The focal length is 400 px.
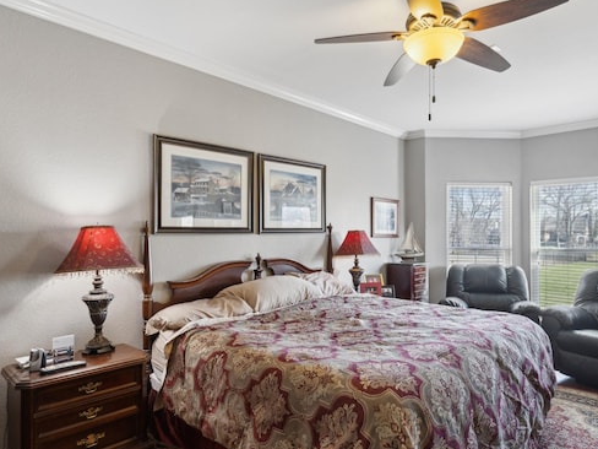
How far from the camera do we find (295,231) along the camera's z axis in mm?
4122

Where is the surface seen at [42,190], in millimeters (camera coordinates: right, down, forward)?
(-1609, -212, 2652)

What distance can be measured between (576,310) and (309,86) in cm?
351

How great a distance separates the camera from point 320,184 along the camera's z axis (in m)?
4.39

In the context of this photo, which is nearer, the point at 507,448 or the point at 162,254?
the point at 507,448

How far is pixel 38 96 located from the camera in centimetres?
265

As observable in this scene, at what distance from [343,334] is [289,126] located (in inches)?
94.9

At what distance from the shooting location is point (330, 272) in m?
4.43

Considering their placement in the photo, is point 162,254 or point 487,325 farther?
point 162,254

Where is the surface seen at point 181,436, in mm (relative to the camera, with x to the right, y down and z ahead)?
(-741, 1358, 2598)

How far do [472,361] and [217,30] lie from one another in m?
2.71

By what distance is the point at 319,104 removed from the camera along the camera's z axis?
14.3 ft

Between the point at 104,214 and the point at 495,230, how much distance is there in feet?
16.1

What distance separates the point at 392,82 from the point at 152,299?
2.39 metres

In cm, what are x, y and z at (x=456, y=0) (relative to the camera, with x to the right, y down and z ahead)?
(97, -137, 237)

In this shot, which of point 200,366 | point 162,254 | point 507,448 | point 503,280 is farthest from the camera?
point 503,280

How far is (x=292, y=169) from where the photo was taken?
4081mm

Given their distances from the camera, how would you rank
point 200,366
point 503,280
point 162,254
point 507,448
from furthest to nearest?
point 503,280, point 162,254, point 200,366, point 507,448

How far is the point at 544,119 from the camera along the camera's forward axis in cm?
482

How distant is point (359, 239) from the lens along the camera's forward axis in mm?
4373

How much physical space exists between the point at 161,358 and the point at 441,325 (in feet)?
6.14

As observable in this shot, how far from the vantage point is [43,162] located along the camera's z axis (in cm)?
266
